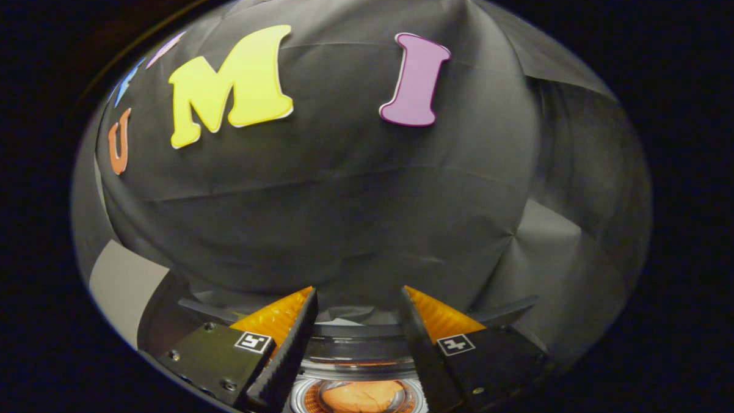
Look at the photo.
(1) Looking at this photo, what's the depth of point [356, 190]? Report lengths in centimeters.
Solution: 46.1 cm
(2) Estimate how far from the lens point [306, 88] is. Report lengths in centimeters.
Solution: 31.0 cm
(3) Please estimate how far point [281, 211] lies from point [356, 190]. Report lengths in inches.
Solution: 7.7 in
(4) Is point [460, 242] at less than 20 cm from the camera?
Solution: nope
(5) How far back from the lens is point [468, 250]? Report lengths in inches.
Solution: 20.2 in
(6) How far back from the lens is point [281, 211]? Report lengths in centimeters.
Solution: 45.8 cm
